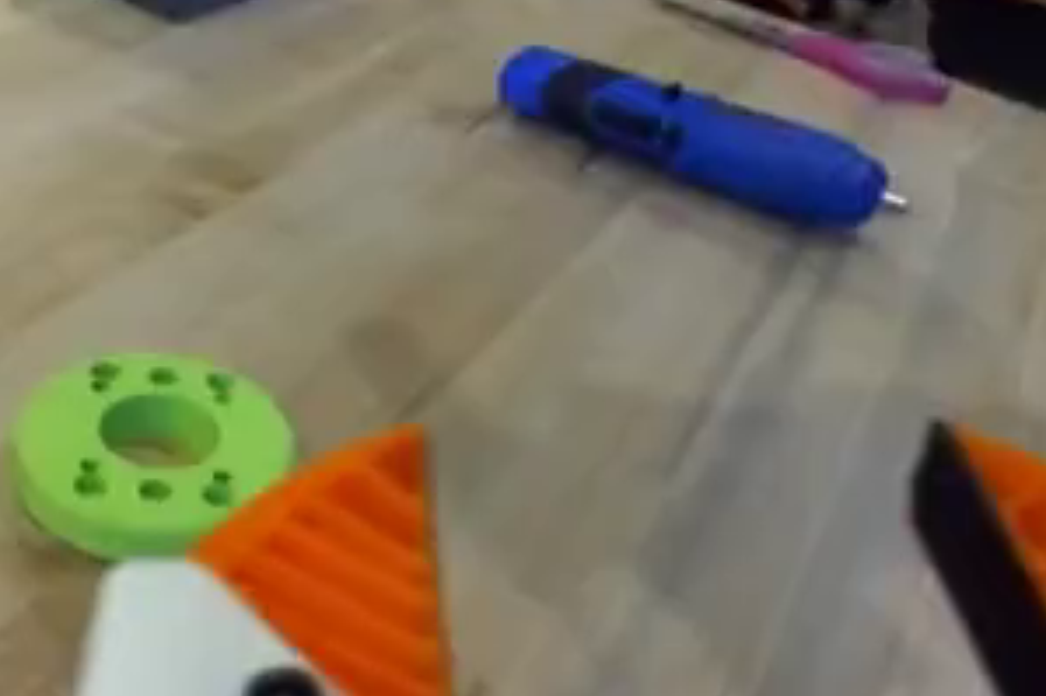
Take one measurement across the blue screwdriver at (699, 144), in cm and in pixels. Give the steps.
True size ~ 4.7 cm
Opposite edges: (686, 185), (715, 95)
Apparent size = sqrt((715 - 686)**2 + (185 - 95)**2) = 95 px
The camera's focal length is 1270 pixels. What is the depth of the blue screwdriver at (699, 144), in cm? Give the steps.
Distance = focal length * true size / apparent size = 1270 * 4.7 / 95 = 62.8 cm
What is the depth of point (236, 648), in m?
0.116
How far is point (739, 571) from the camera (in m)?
0.433
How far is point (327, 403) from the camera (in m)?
0.465
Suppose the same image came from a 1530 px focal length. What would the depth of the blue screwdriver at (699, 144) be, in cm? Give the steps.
Distance = focal length * true size / apparent size = 1530 * 4.7 / 95 = 75.7 cm
